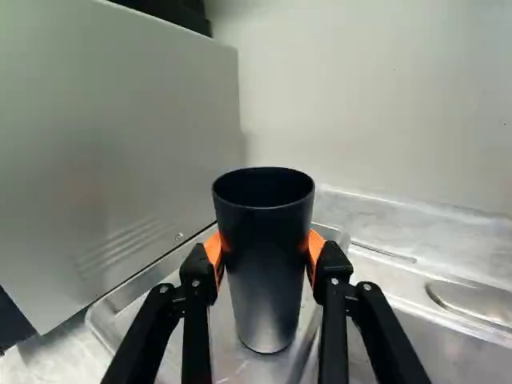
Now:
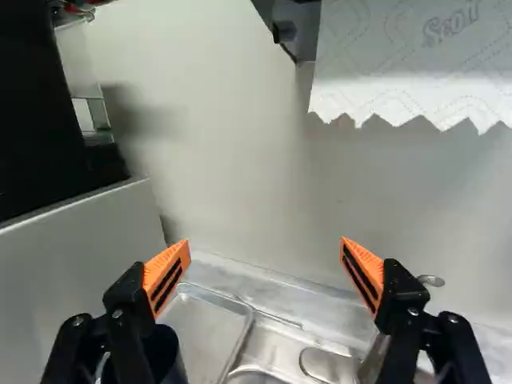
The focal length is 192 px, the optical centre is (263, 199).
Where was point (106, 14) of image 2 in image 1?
out of view
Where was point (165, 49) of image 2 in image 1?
out of view
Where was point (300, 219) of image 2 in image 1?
[441, 96]
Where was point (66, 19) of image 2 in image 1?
out of view
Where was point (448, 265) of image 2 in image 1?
out of view
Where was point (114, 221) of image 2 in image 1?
[199, 75]
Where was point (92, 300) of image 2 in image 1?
[166, 170]
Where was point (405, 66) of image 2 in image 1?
out of view
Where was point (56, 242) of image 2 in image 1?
[138, 54]
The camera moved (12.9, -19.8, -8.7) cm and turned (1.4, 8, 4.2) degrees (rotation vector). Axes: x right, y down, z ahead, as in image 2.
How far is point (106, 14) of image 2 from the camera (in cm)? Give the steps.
Same point in image 1: out of view, so can't triangulate
Depth by eye ≈ 36.9 cm
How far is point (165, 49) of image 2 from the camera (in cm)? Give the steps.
Same point in image 1: out of view, so can't triangulate
Depth by eye ≈ 35.6 cm
